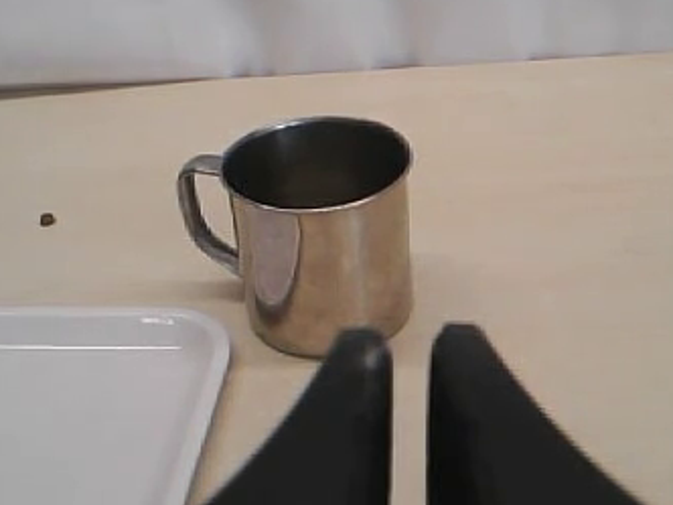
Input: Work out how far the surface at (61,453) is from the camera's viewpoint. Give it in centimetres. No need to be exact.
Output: Close to 40 cm.
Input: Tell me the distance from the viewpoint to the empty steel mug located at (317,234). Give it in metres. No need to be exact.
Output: Maybe 0.40 m.
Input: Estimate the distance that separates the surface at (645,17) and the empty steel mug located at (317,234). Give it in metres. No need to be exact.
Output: About 0.39 m, straight-line.
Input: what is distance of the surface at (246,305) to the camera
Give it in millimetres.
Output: I'd say 477 mm.
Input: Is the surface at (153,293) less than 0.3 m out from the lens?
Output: No.
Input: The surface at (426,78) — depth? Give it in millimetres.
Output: 685 mm.
